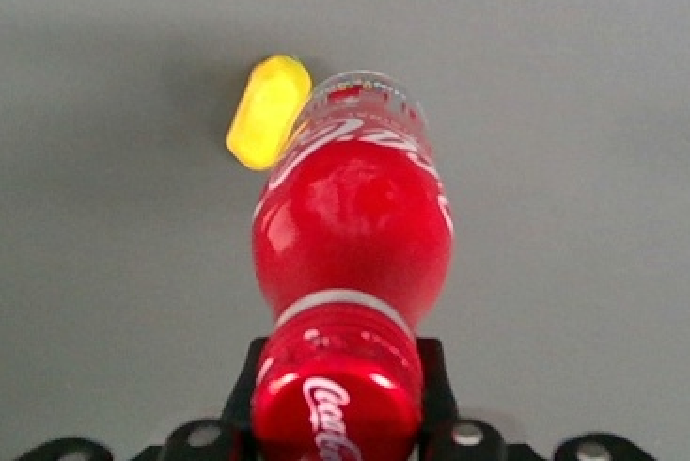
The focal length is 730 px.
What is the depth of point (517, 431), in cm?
63.3
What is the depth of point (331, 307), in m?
0.119
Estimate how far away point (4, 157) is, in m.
0.528
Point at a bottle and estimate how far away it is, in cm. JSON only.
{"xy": [352, 215], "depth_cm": 15.5}
